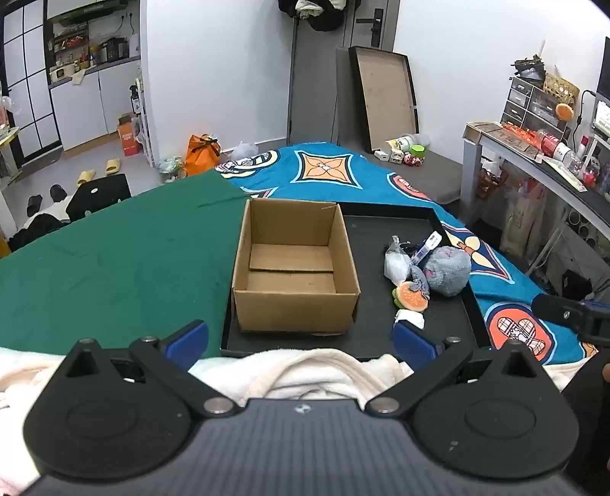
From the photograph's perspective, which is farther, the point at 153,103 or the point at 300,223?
the point at 153,103

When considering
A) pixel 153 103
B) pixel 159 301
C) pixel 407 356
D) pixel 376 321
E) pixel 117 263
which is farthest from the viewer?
pixel 153 103

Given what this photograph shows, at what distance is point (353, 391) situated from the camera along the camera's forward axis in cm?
27.4

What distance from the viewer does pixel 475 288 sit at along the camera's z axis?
0.43 metres

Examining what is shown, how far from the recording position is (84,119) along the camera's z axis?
1.77 meters

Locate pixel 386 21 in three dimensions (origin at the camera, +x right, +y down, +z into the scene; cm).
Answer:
(38.4, -105.1, 91.8)

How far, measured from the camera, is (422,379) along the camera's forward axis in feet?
0.22

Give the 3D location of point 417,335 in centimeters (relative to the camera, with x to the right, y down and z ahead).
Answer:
(4.8, 3.4, 10.8)

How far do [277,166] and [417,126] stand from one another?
706 millimetres

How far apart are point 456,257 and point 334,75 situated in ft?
4.56

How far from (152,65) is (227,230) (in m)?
1.24

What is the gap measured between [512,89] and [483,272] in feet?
2.07

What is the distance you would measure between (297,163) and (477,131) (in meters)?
0.49

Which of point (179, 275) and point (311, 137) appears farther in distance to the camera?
point (311, 137)

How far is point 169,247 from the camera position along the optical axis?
54.2 centimetres

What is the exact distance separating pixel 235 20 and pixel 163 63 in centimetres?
46.8

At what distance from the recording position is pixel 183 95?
51.16 inches

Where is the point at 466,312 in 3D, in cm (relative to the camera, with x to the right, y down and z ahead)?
(26.9, 9.5, 40.1)

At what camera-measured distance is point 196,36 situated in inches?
43.75

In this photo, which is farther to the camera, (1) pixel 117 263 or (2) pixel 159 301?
(1) pixel 117 263

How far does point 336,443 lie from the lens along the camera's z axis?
0.155ft

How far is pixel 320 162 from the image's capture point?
0.77 m

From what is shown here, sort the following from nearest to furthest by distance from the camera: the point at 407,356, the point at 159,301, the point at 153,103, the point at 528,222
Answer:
the point at 407,356, the point at 159,301, the point at 528,222, the point at 153,103
